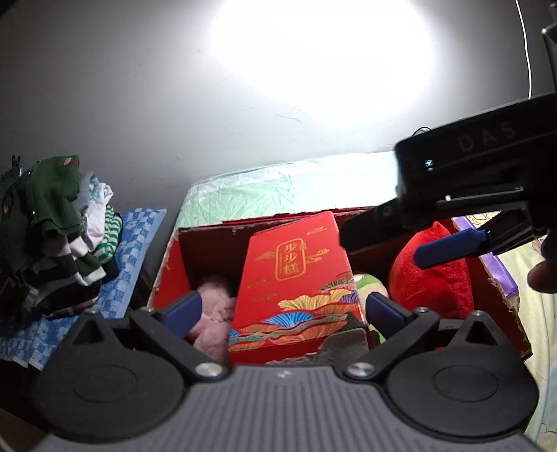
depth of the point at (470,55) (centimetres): 46
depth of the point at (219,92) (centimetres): 49
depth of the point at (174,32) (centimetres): 39
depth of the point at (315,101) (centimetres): 54
